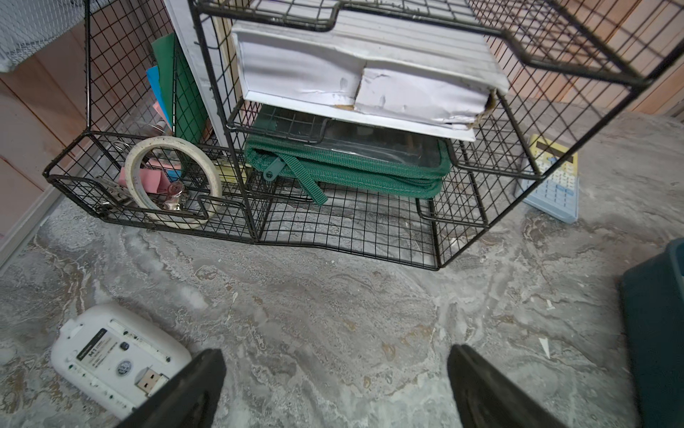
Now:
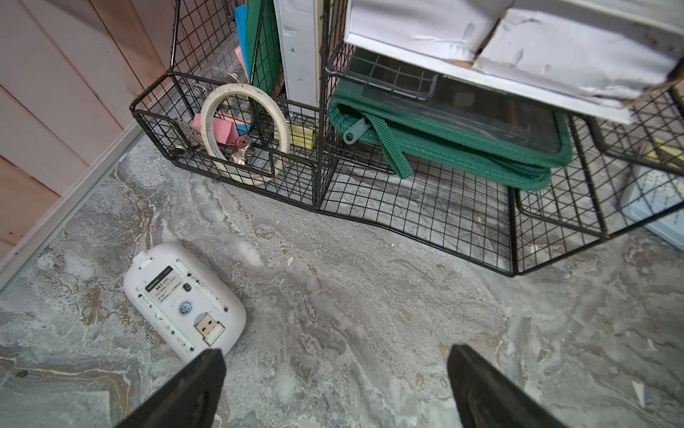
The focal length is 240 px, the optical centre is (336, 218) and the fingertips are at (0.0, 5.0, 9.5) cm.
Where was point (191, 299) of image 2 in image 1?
[130, 357]
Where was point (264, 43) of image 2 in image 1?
[183, 96]
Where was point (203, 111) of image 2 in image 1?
[127, 166]
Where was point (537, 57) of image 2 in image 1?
[396, 100]
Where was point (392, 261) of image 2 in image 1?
[333, 276]
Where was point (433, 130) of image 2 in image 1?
[337, 160]
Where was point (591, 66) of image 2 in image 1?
[434, 104]
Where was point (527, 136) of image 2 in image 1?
[419, 154]
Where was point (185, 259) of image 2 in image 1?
[121, 317]
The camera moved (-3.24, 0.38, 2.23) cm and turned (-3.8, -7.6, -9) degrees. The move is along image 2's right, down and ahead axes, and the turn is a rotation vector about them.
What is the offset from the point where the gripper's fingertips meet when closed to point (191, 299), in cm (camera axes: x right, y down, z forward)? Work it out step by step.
Match in image 1: (130, 357)
Lens distortion: small
With the camera's turn undone = (130, 357) rotated by (3.8, 7.6, 9) degrees = (170, 297)
Shift in x = 170 − 191 = -21 px
Pixels from centre = 170 − 336 = -166 px
Depth = (focal length × move right − pixels from centre × move ahead) ÷ shift = (240 × (-3.24) − (-166) × 2.23) ÷ (-21) = (-777.6 − (-370.18)) ÷ (-21) = -407.42 ÷ (-21) = 19.4 cm
Right of the camera ≈ -11.7 cm
Down from the camera ≈ 6.1 cm
Offset = (right, down, depth) − fingertips = (-11.7, 6.1, 19.4) − (0.0, 5.0, 9.5) = (-11.7, 1.1, 9.9) cm
Between the fingers? no
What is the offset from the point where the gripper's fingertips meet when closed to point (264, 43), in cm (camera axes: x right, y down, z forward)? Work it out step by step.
Match in image 1: (183, 96)
Lens distortion: small
With the camera's turn undone = (183, 96) rotated by (3.8, 7.6, 9) degrees = (240, 65)
Shift in x = 240 − 264 = -24 px
Pixels from centre = 240 − 336 = -96 px
Depth = (focal length × move right − pixels from centre × move ahead) ÷ shift = (240 × (-3.24) − (-96) × 2.23) ÷ (-24) = (-777.6 − (-214.08)) ÷ (-24) = -563.52 ÷ (-24) = 23.5 cm
Right of the camera ≈ -7.0 cm
Down from the camera ≈ -16.0 cm
Offset = (right, down, depth) − fingertips = (-7.0, -16.0, 23.5) − (0.0, 5.0, 9.5) = (-7.0, -21.0, 14.0) cm
Between the fingers? no
